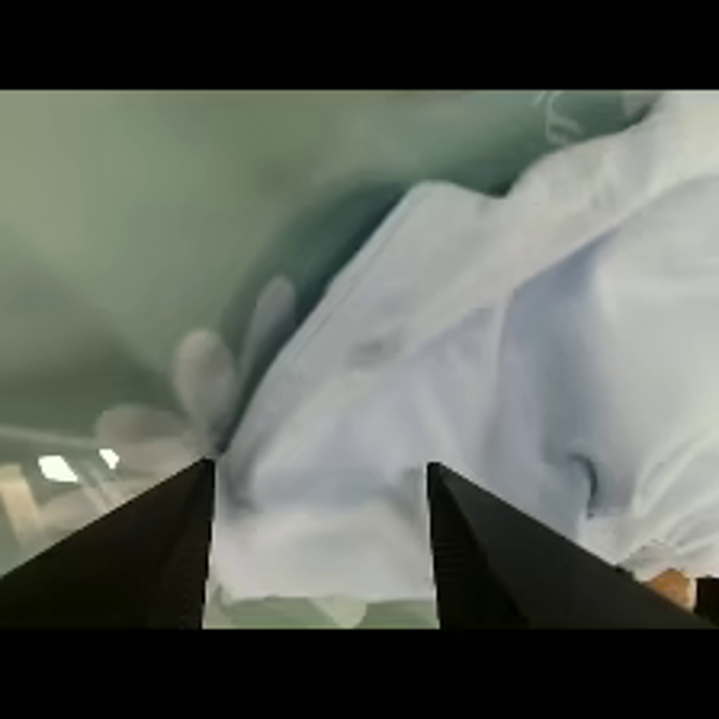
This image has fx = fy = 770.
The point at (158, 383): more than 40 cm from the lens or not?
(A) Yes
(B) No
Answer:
B
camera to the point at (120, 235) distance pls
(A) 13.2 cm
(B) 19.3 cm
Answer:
A
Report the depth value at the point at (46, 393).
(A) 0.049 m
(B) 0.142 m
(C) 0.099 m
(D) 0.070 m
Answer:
B
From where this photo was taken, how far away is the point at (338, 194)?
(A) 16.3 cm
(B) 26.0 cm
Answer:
A
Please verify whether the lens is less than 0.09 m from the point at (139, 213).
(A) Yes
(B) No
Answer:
B
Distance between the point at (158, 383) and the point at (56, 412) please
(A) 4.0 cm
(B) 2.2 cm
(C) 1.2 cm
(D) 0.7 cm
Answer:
B
